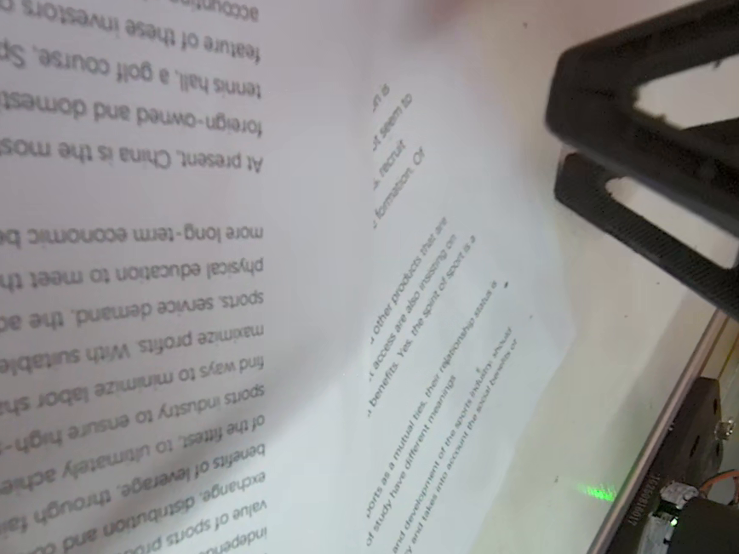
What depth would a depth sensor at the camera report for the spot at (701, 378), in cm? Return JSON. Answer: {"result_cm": 34.7}
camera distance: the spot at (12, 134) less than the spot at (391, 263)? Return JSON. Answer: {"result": true}
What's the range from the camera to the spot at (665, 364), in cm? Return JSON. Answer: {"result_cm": 30.8}
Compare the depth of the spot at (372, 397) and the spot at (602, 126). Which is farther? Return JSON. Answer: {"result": "spot at (372, 397)"}
